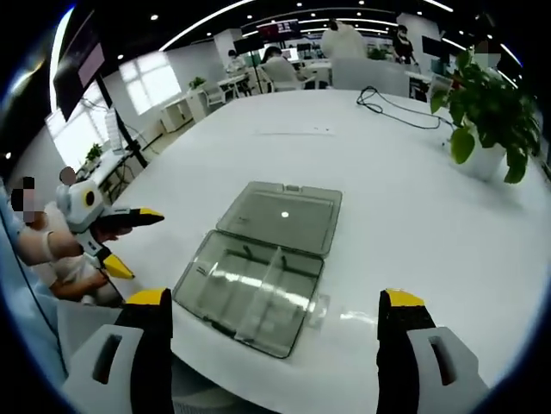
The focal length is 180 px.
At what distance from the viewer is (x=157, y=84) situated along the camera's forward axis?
124.00 inches

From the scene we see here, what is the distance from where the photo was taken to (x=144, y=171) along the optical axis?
62.7cm

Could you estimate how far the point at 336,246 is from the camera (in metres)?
0.24

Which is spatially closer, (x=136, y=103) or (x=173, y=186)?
(x=173, y=186)

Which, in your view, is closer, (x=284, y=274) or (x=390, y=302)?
(x=390, y=302)

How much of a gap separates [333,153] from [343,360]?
39.6 centimetres

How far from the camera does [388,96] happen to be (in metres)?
0.68

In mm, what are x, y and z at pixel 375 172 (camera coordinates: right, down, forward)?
(202, -78, 325)

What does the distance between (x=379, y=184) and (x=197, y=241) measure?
0.35 metres

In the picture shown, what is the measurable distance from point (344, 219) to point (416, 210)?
5.38 inches

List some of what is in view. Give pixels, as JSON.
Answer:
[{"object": "black cable", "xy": [397, 108]}]

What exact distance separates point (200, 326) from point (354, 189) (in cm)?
33.5

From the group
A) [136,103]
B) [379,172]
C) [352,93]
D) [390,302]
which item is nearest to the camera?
[390,302]

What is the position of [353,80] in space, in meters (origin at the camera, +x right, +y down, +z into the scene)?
(0.443, -0.748, 0.779)

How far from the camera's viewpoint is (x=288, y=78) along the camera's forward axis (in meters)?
1.68

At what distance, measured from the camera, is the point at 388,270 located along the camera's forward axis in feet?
0.66

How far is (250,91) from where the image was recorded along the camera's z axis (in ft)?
11.68

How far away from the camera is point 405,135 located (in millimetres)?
401
